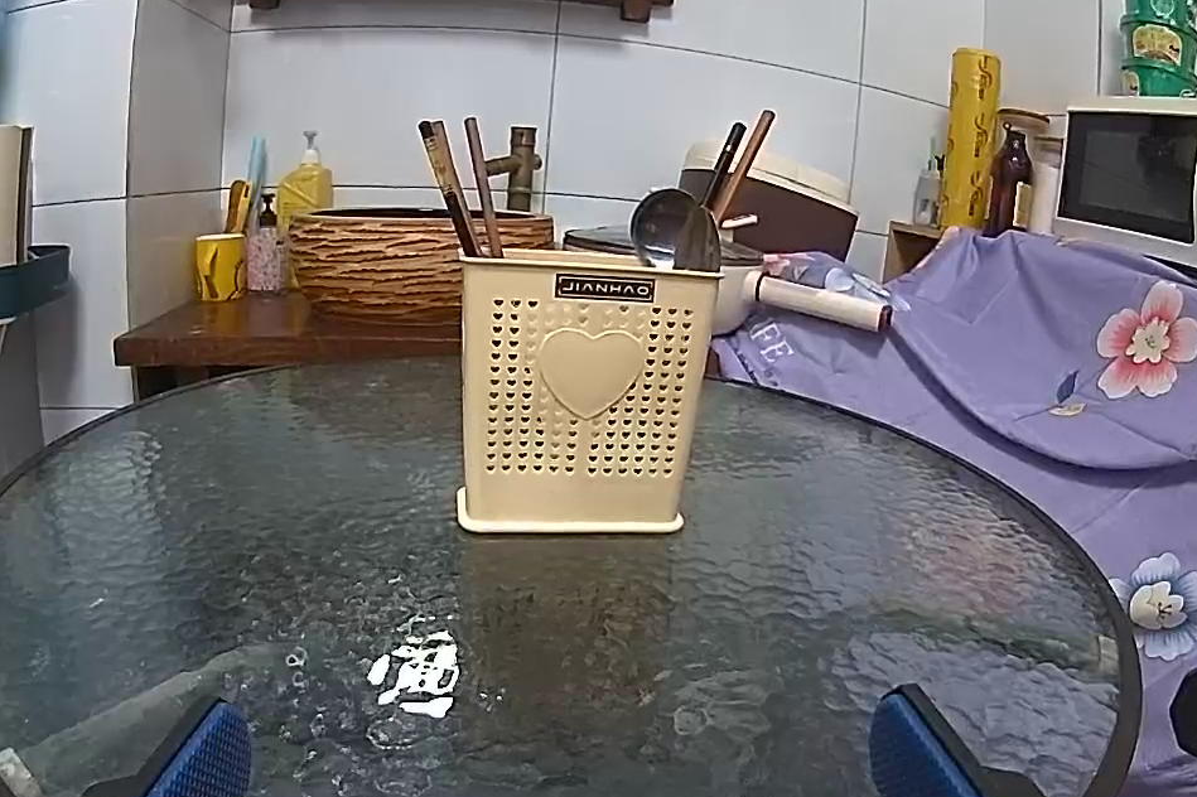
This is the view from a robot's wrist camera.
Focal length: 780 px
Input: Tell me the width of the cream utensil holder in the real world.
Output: About 13.3 centimetres
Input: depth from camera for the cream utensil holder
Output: About 42.3 centimetres
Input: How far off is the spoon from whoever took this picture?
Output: About 44.9 centimetres
